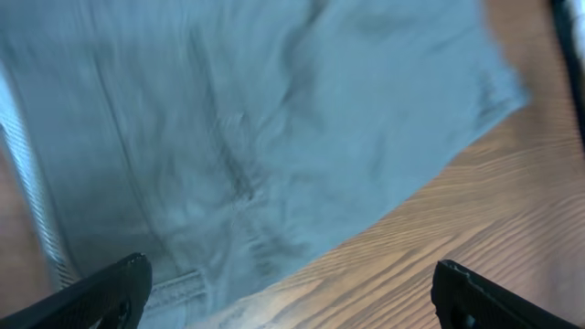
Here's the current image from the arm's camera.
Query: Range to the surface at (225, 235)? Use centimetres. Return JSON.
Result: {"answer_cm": 21.6}
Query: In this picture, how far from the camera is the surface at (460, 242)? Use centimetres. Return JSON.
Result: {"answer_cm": 33.3}
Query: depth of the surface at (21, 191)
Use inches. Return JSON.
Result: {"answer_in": 6.6}
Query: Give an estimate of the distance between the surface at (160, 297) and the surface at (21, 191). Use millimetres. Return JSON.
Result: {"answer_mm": 101}
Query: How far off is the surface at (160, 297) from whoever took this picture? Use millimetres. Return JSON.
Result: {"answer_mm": 191}
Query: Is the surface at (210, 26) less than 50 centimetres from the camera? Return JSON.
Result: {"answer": true}
